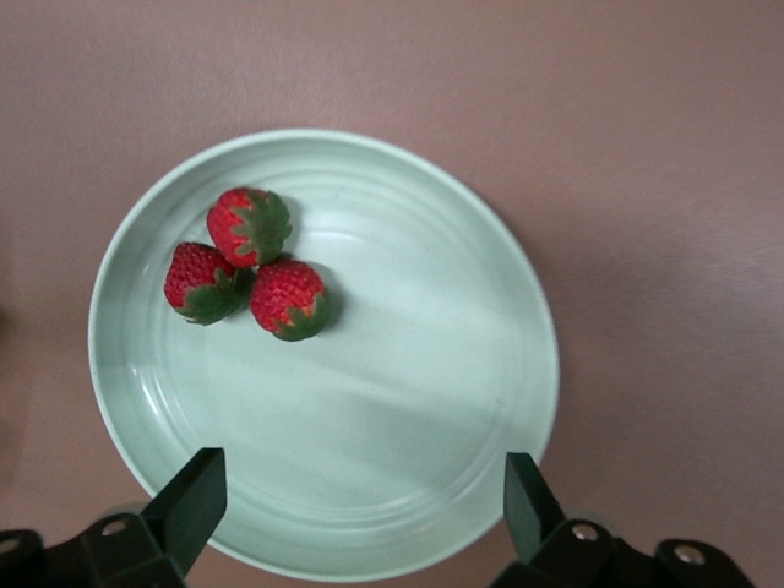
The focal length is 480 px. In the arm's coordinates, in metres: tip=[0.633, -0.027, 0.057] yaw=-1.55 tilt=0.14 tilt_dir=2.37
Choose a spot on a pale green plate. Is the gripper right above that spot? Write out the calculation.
Pale green plate: pixel (404, 368)
Going straight down, the gripper lands at: (385, 410)
Error right in the picture: about 0.009 m
Error up in the picture: about 0.022 m
Picture right, in the arm's axes = (cos(yaw), sin(yaw)) = (cos(-1.55), sin(-1.55)) = (0.021, -1.000)
Picture up, in the arm's axes = (-sin(yaw), cos(yaw)) = (1.000, 0.021)
Move = error right * picture right + error up * picture up = 0.009 * (0.021, -1.000) + 0.022 * (1.000, 0.021) = (0.022, -0.009) m
Target = tip + move = (0.633, -0.027) + (0.022, -0.009) = (0.655, -0.036) m
Distance to move = sqrt(0.022^2 + (-0.009)^2) = 0.024 m
Lined up (within 0.02 m)? 0.024 >= 0.02, so no
